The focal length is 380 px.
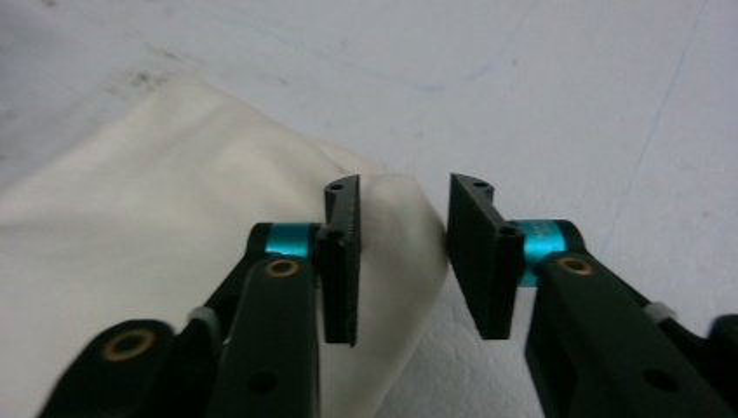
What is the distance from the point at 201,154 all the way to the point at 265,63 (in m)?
0.073

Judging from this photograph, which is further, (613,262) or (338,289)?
(613,262)

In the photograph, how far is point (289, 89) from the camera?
0.613ft

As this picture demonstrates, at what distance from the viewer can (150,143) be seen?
0.165 metres

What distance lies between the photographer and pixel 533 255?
0.078 meters

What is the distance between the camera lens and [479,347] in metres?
0.118

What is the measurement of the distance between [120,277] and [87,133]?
0.324 feet

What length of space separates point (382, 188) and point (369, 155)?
4.3 cm

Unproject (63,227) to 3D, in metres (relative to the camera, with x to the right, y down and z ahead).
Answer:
(-0.125, 0.008, 0.154)

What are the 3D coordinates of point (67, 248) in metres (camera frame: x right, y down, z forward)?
(-0.119, 0.016, 0.149)

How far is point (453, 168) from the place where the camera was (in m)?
0.152

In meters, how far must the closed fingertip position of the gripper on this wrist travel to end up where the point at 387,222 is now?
0.006

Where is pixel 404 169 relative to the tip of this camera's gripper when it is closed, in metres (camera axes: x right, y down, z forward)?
(0.006, -0.022, 0.042)

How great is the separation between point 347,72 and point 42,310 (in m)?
0.162

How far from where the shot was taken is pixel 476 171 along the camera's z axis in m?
0.150

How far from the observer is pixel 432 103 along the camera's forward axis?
0.171m

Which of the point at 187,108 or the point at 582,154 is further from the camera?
the point at 187,108

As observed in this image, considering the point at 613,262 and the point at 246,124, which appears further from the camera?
the point at 246,124

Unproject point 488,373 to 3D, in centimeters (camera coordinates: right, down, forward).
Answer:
(3.6, 5.0, 11.4)

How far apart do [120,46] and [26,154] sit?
0.082m

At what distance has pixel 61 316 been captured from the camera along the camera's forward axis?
0.456 feet

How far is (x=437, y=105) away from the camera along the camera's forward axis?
0.556 feet

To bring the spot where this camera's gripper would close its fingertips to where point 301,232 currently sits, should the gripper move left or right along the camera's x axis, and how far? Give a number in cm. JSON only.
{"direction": "left", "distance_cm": 2.3}

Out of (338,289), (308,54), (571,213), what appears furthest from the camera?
(308,54)

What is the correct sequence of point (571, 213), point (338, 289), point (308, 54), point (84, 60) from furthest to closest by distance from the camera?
point (84, 60)
point (308, 54)
point (571, 213)
point (338, 289)

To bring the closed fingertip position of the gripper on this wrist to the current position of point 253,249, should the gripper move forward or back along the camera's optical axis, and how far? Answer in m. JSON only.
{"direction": "back", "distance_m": 0.032}

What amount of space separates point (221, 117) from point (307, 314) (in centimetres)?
12.9
